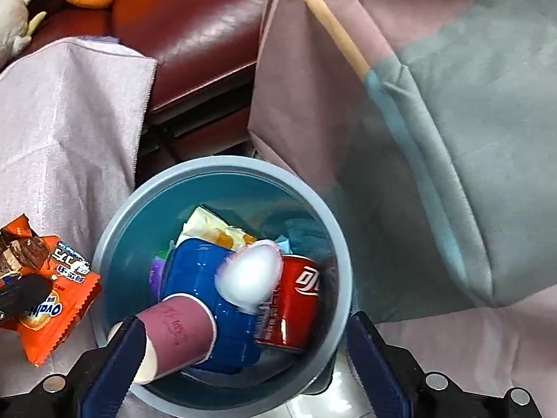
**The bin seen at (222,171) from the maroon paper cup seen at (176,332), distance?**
6.0 in.

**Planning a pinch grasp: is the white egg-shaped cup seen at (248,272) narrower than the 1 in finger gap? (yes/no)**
No.

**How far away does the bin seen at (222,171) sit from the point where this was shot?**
11.8 in.

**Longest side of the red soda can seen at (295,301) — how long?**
3.5 in.

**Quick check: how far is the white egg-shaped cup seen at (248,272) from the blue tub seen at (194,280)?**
2.2 in.

